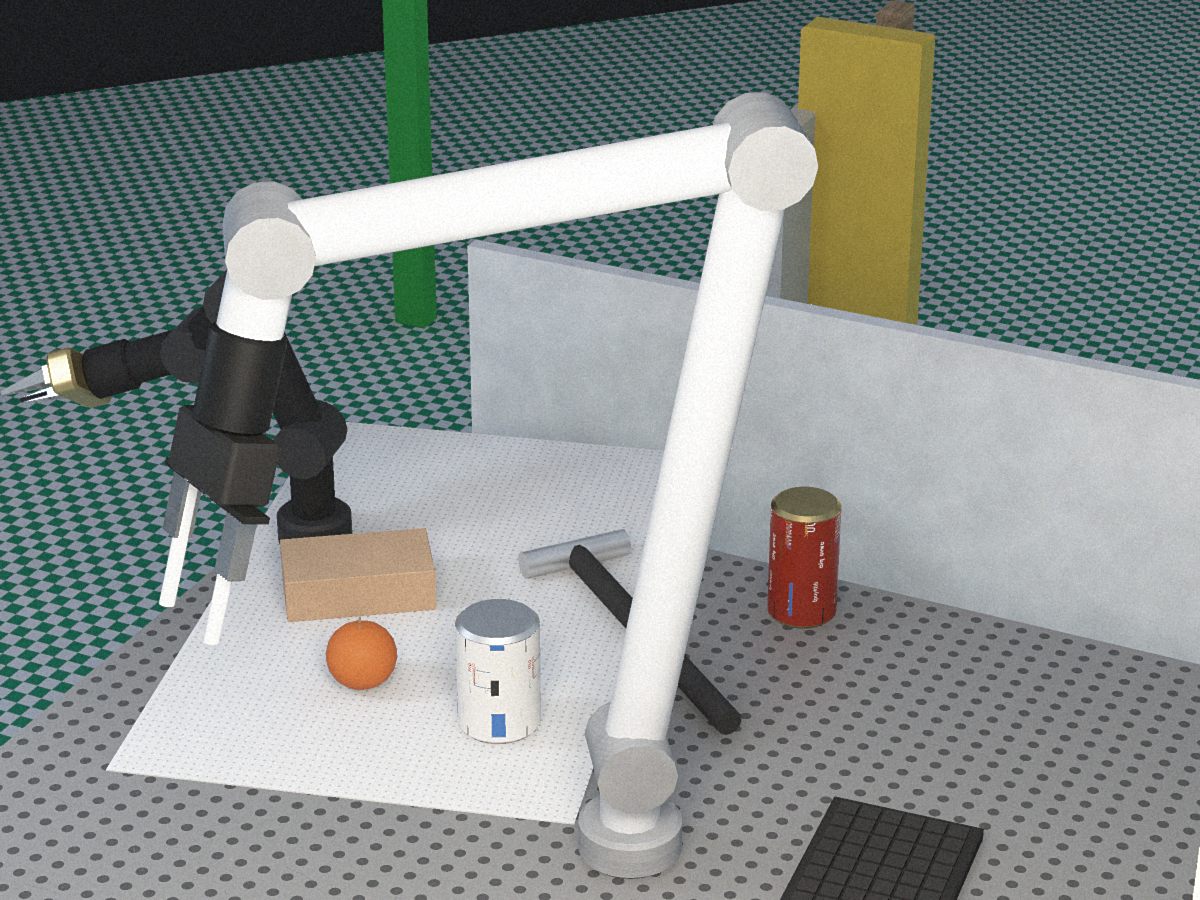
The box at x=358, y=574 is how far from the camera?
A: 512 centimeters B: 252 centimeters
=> B: 252 centimeters
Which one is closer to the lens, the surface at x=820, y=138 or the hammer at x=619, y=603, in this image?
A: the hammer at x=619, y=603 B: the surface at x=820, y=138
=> A: the hammer at x=619, y=603
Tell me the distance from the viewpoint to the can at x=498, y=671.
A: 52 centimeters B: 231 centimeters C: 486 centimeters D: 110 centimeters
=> B: 231 centimeters
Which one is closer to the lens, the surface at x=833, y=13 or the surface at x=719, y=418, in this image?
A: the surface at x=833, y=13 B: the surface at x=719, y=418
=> B: the surface at x=719, y=418
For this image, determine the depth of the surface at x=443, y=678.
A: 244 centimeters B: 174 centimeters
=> A: 244 centimeters
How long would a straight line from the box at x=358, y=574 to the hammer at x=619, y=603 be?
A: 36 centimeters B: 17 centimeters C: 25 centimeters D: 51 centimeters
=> C: 25 centimeters
